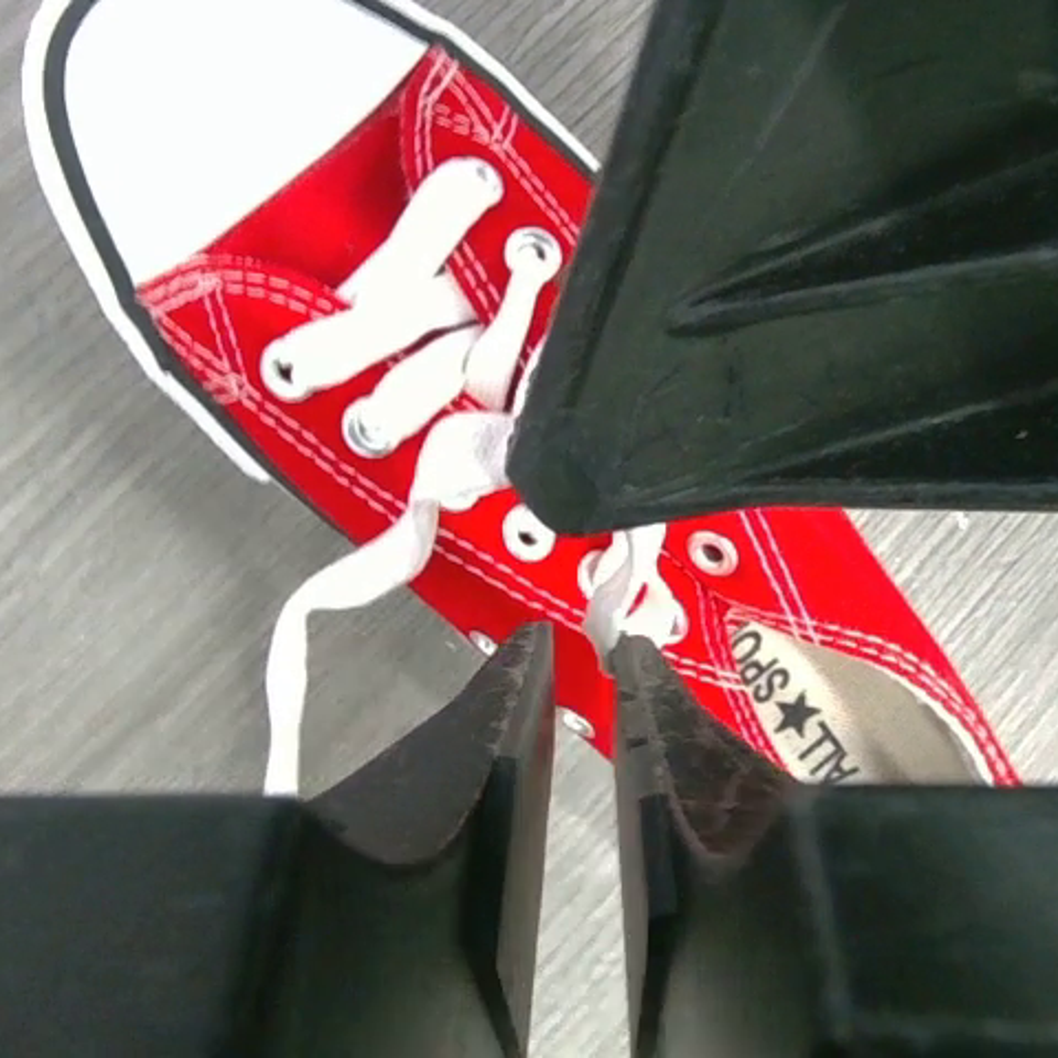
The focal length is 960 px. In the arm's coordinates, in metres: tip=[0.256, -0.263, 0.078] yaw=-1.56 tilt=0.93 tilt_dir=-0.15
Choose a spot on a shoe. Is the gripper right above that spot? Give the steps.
Shoe: pixel (318, 181)
Going straight down, the gripper lands at: (556, 640)
Gap right in the picture: about -0.041 m
Gap up in the picture: about 0.077 m
Picture right, in the arm's axes = (cos(yaw), sin(yaw)) = (cos(-1.56), sin(-1.56)) = (0.011, -1.000)
Picture up, in the arm's axes = (-sin(yaw), cos(yaw)) = (1.000, 0.011)
Move = gap right * picture right + gap up * picture up = -0.041 * (0.011, -1.000) + 0.077 * (1.000, 0.011) = (0.077, 0.042) m
Goal = tip + move = (0.256, -0.263) + (0.077, 0.042) = (0.333, -0.221) m
Distance to move = sqrt(0.077^2 + 0.042^2) = 0.088 m
Lined up (within 0.02 m)? 0.088 >= 0.02, so no
